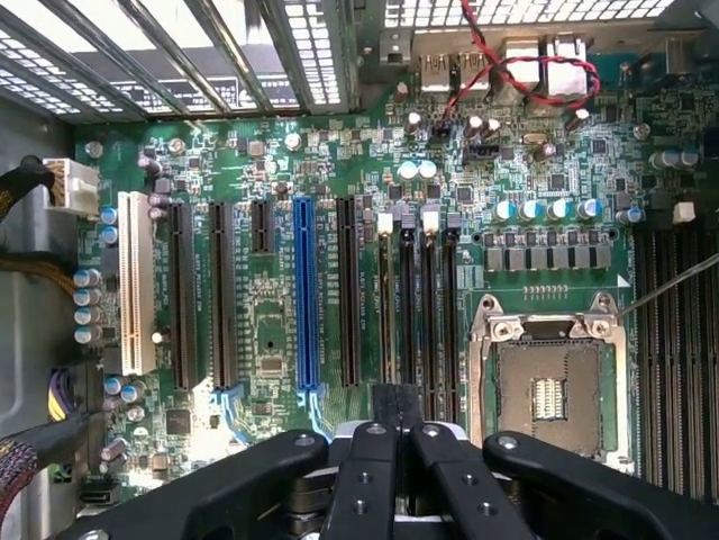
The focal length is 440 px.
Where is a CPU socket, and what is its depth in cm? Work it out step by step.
Location: (552, 388)
Endpoints: (469, 385), (627, 382)
Apparent size = √((627 − 469)² + (385 − 382)²) = 158 px
Real size ≈ 7.8 cm
Depth = focal length × real size / apparent size = 440 × 7.8 / 158 = 21.7 cm
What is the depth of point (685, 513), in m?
0.075
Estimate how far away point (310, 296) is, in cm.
21.4
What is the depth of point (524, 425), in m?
0.215
